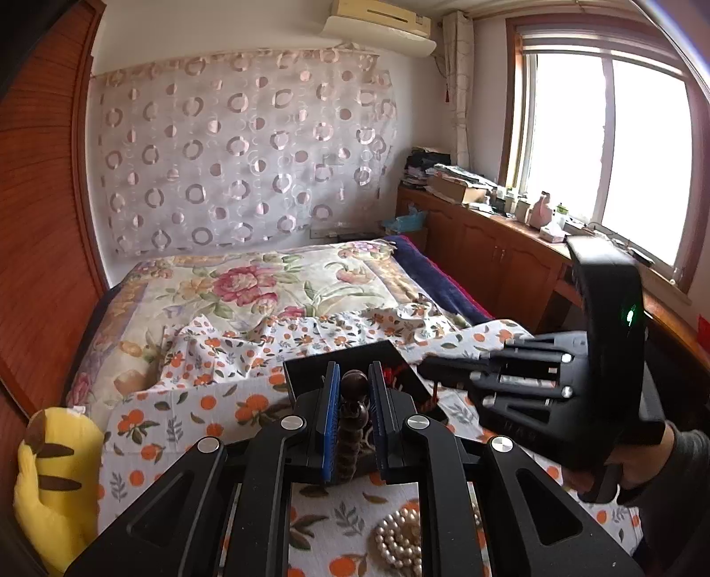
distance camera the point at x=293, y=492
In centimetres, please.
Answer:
approx. 20.7 centimetres
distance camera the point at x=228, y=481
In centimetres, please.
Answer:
approx. 6.1 centimetres
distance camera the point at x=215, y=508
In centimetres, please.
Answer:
approx. 4.9 centimetres
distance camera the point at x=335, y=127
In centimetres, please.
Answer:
approx. 171.8 centimetres
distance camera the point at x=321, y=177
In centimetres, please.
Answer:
approx. 190.5 centimetres
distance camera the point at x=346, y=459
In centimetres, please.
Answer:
approx. 12.6 centimetres
